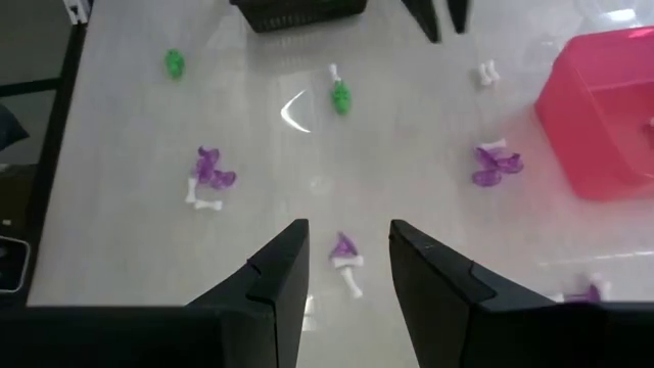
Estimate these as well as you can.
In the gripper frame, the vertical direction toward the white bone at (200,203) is down.
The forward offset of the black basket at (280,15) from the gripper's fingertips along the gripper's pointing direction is 0.31 m.
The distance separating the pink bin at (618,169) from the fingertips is 0.23 m.
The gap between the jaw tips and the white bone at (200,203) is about 0.23 m.
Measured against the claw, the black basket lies left.
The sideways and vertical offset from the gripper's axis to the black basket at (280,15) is 0.06 m to the left and 0.10 m up.
